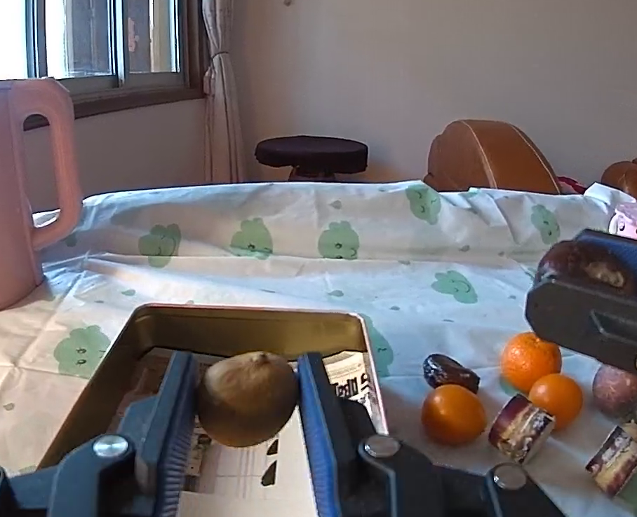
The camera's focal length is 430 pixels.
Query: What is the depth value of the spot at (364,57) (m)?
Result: Roughly 2.350m from the viewpoint.
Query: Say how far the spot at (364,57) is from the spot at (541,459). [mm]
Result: approx 2508mm
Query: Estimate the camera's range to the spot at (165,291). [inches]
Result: 14.4in from the camera.
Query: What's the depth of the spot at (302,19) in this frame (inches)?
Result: 90.7in from the camera.
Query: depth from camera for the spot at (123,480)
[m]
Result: Its depth is about 0.068m.
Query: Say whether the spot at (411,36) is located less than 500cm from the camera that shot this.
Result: yes
